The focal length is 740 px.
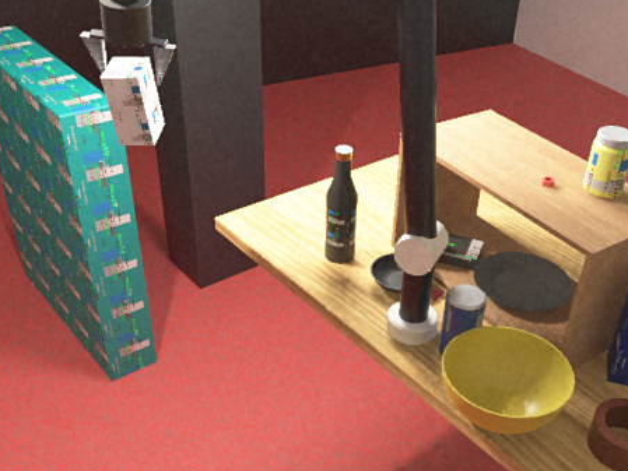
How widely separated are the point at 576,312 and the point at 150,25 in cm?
81.3

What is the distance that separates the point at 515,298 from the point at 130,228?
129.3cm

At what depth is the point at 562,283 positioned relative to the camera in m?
1.362

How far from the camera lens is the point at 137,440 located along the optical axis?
2.267 m

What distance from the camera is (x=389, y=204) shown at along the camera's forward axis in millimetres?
1644

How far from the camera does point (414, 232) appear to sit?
1150 mm

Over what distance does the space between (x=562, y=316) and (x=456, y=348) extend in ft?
0.908

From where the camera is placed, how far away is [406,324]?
4.069ft

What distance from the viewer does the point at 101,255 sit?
2234mm

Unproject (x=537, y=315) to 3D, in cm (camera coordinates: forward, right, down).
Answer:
(130.5, 40.5, 14.4)

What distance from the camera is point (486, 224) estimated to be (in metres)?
1.564

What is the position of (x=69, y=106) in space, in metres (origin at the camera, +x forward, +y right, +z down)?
(2.025, -0.627, -0.330)

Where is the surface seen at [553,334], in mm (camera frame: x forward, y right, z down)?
(1260, 419, 174)

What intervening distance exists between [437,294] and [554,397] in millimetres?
327

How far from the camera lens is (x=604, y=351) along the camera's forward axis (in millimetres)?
1237

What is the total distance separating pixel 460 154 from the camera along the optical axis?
1.306m
